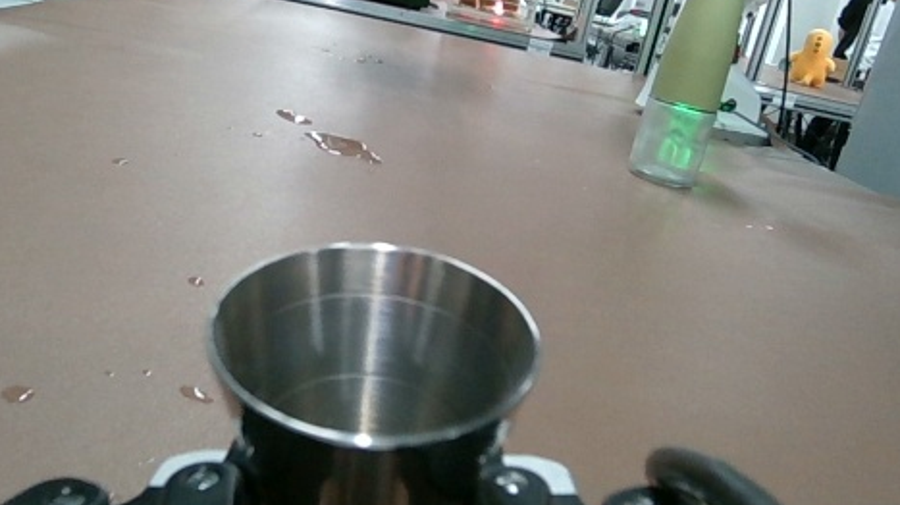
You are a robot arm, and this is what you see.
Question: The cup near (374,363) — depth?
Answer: Approximately 14.6 cm

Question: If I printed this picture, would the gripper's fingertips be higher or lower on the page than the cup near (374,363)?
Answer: Lower

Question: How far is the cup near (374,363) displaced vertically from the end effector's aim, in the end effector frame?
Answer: Up 2.5 cm

